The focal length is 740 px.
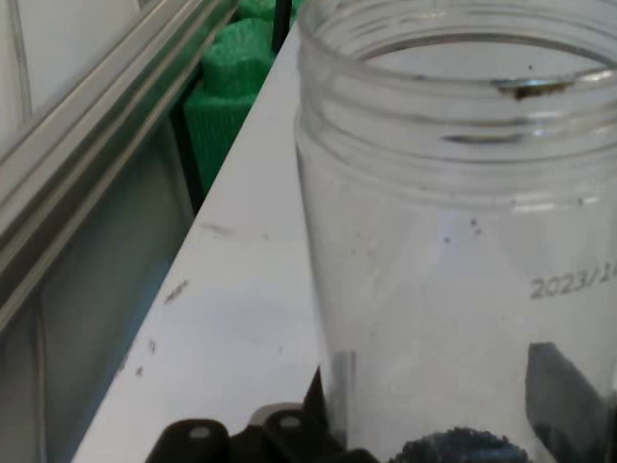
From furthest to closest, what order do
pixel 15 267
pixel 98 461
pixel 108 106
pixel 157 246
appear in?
pixel 157 246 > pixel 108 106 > pixel 15 267 > pixel 98 461

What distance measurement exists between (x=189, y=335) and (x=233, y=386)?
42mm

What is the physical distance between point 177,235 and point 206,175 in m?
0.16

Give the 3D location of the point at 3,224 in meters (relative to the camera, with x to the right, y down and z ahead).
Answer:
(-0.194, -0.005, 0.474)

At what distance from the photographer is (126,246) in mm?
805

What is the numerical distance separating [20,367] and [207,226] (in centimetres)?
28.5

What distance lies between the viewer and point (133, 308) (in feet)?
2.69

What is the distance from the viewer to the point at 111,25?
0.75 m

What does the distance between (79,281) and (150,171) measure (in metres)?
0.20

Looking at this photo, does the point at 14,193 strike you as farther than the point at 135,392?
Yes

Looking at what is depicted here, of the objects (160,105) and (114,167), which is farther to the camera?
(160,105)

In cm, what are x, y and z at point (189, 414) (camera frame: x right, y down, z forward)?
(-4.9, 7.6, 30.5)

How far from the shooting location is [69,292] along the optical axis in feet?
2.24

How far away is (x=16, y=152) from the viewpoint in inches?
21.60

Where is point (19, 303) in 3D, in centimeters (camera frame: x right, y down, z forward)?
(-18.7, 4.7, 48.0)

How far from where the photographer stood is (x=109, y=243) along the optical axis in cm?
76.2

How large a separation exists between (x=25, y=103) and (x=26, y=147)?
67 millimetres

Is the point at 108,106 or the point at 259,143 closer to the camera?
the point at 259,143

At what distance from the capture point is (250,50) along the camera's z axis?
30.65 inches

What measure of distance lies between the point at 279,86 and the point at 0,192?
212 mm

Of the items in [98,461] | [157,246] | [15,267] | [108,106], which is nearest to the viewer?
[98,461]

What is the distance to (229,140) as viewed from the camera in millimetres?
793

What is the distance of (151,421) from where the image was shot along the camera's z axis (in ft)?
1.00
